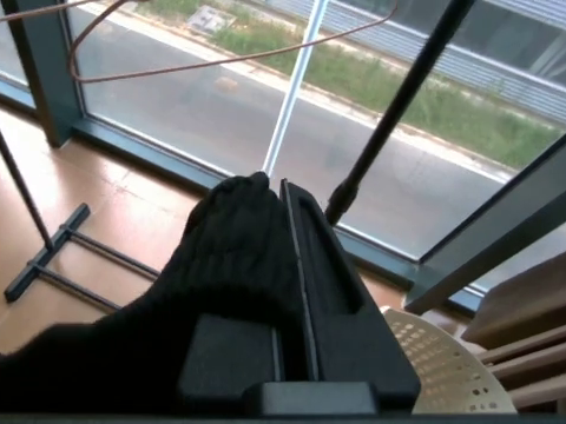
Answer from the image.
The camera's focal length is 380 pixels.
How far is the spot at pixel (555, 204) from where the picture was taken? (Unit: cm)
From where the picture was taken, the spot at pixel (555, 204) is about 94.3cm away.

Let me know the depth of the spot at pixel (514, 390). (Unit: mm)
The distance from the camera to the spot at pixel (514, 390) is 1234mm.

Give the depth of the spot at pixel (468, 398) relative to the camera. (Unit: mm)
The spot at pixel (468, 398) has a depth from the camera of 1104mm.

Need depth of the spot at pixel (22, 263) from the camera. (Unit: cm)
The estimated depth of the spot at pixel (22, 263) from the camera is 115.3cm.

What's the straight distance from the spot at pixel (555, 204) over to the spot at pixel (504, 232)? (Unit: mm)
The real-world distance between the spot at pixel (555, 204) and the spot at pixel (504, 232) is approximately 154mm.

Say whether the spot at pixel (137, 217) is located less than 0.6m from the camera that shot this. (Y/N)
N

